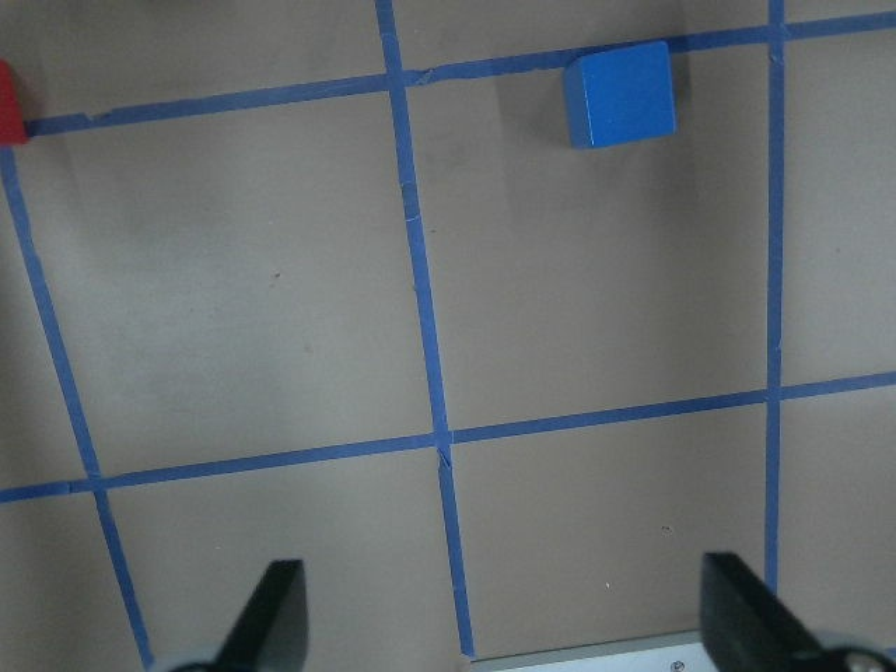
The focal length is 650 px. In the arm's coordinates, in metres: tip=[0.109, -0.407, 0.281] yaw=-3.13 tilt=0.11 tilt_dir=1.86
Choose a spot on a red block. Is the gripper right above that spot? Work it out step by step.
Red block: pixel (14, 133)
Where the gripper would land: (457, 339)
Gap right in the picture ~ -0.264 m
Gap up in the picture ~ 0.136 m
Picture right, in the arm's axes = (cos(yaw), sin(yaw)) = (cos(-3.13), sin(-3.13)) = (-1.000, -0.012)
Picture up, in the arm's axes = (-sin(yaw), cos(yaw)) = (0.012, -1.000)
Move = gap right * picture right + gap up * picture up = -0.264 * (-1.000, -0.012) + 0.136 * (0.012, -1.000) = (0.266, -0.133) m
Target = tip + move = (0.109, -0.407) + (0.266, -0.133) = (0.375, -0.540) m
Distance to move = sqrt(0.266**2 + (-0.133)**2) = 0.297 m
Lined up (within 0.02 m)? 0.297 >= 0.02, so no
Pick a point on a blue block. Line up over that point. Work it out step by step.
Blue block: pixel (620, 98)
Where the gripper would land: (457, 339)
Gap right in the picture ~ 0.091 m
Gap up in the picture ~ 0.147 m
Picture right, in the arm's axes = (cos(yaw), sin(yaw)) = (cos(-3.13), sin(-3.13)) = (-1.000, -0.012)
Picture up, in the arm's axes = (-sin(yaw), cos(yaw)) = (0.012, -1.000)
Move = gap right * picture right + gap up * picture up = 0.091 * (-1.000, -0.012) + 0.147 * (0.012, -1.000) = (-0.089, -0.148) m
Target = tip + move = (0.109, -0.407) + (-0.089, -0.148) = (0.020, -0.555) m
Distance to move = sqrt((-0.089)**2 + (-0.148)**2) = 0.173 m
Lined up to begin with (within 0.02 m)? 0.173 >= 0.02, so no
